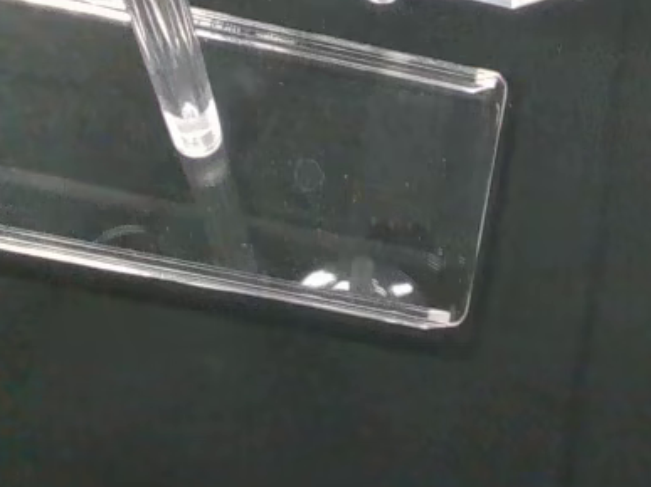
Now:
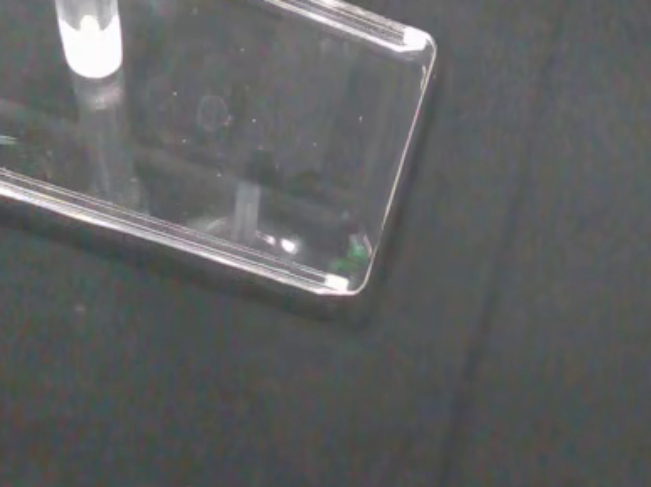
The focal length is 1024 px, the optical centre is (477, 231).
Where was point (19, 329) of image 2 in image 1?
[163, 392]
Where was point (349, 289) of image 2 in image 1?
[451, 321]
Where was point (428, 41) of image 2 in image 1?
[498, 78]
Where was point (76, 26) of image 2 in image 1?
[178, 113]
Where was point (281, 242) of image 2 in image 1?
[385, 285]
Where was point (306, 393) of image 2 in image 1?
[427, 420]
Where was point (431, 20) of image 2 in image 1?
[501, 58]
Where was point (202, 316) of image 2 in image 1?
[323, 359]
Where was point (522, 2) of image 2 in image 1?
[583, 24]
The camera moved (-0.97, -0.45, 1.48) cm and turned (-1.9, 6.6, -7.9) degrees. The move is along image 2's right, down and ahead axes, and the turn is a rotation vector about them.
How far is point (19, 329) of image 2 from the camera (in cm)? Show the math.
In image 1: (163, 392)
Lens distortion: small
Without the rotation = (163, 392) rotated by (1.9, -6.6, 7.9) degrees = (13, 309)
Disparity in y = 309 - 329 = -20 px
Pixels from centre = 309 - 231 = 78 px
Depth = (focal length · move down - pixels from centre · move ahead) / disparity = (1024 · (-0.45) - 78 · 1.48) / (-20) = (-460.8 - 115.44) / (-20) = -576.24 / (-20) = 28.8 cm
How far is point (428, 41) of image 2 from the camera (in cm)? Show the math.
In image 1: (498, 78)
Lens distortion: small
Without the rotation = (498, 78) rotated by (1.9, -6.6, 7.9) degrees = (403, 39)
Disparity in x = 403 - 428 = -25 px
Pixels from centre = 403 - 477 = -74 px
Depth = (focal length · move right - pixels from centre · move ahead) / disparity = (1024 · (-0.97) - (-74) · 1.48) / (-25) = (-993.28 - (-109.52)) / (-25) = -883.76 / (-25) = 35.4 cm
